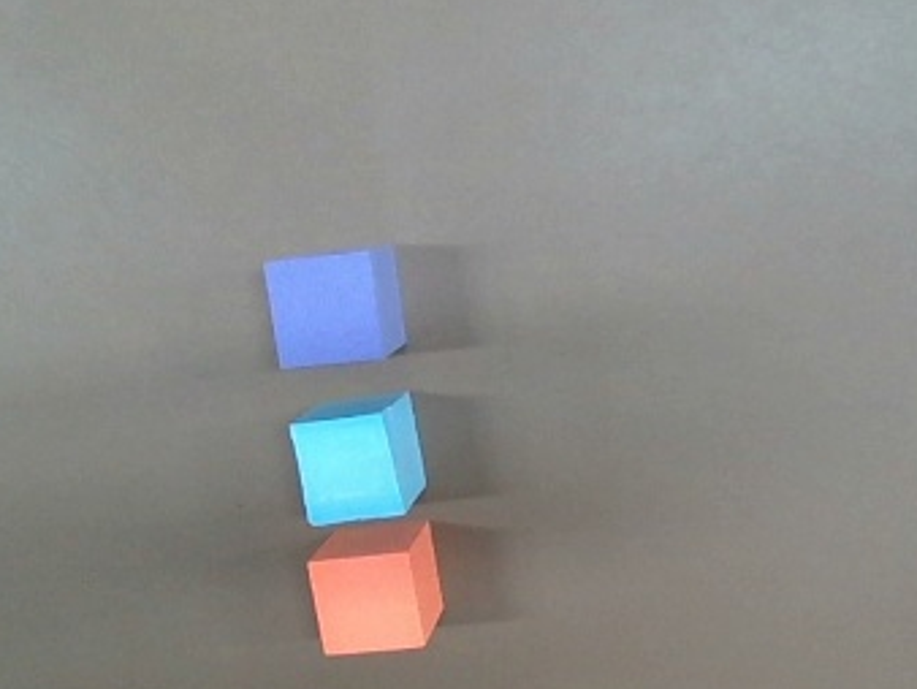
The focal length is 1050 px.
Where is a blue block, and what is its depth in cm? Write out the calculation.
Pixel: (335, 307)
Endpoints: (272, 316), (398, 300)
Size in pixels = √((398 - 272)² + (316 - 300)²) = 127 px
Physical size ≈ 7.0 cm
Distance from the camera = focal length × physical size / size in pixels = 1050 × 7.0 / 127 = 57.9 cm
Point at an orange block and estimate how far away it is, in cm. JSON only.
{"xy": [373, 573], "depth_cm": 61.0}
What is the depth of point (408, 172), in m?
0.611
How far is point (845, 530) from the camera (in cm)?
64.0
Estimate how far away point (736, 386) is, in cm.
62.5
